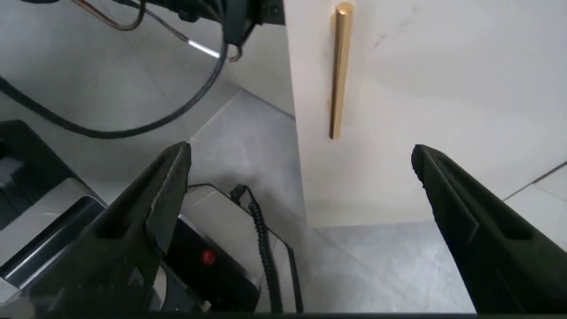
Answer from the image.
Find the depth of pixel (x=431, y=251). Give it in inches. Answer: Its depth is about 30.1 in.
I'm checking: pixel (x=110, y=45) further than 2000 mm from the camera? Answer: nope
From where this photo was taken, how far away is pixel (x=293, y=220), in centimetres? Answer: 85.8 cm or so.
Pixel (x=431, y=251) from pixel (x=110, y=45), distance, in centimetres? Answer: About 93.7 cm apart.
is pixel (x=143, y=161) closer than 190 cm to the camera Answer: yep
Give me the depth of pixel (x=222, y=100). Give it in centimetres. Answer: Looks like 104.9 cm.
